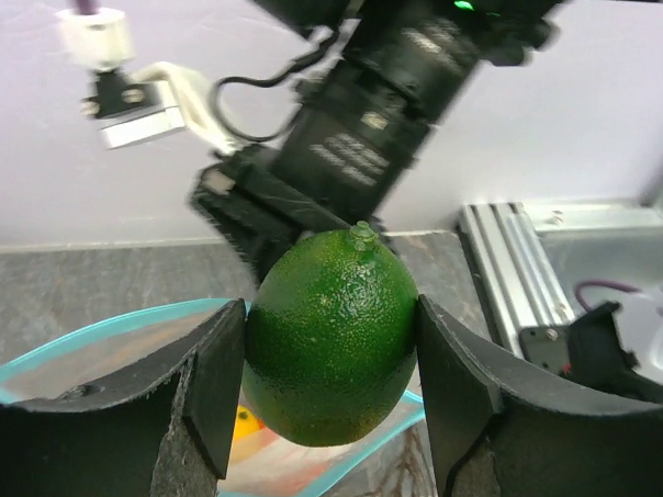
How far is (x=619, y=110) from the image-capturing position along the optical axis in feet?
1.75

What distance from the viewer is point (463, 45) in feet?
0.56

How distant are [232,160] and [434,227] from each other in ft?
1.75

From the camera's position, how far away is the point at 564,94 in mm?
511

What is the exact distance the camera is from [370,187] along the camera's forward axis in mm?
188

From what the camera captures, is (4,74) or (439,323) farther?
(4,74)

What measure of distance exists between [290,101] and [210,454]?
448 millimetres

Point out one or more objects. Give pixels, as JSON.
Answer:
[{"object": "teal zipper", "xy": [111, 326]}]

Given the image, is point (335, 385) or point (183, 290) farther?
point (183, 290)

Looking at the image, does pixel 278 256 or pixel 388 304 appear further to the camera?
pixel 278 256

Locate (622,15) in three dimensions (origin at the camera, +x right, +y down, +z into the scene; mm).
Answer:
(305, -243, 446)

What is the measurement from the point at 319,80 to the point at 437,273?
1.363 ft

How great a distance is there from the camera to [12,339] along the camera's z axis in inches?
19.67

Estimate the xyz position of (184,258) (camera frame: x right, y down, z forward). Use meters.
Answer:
(-0.197, 0.013, 0.579)

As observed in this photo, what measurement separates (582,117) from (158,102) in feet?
1.76

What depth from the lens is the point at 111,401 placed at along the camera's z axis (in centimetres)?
6.8

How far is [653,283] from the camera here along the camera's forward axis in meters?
0.55

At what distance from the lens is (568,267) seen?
56.7cm
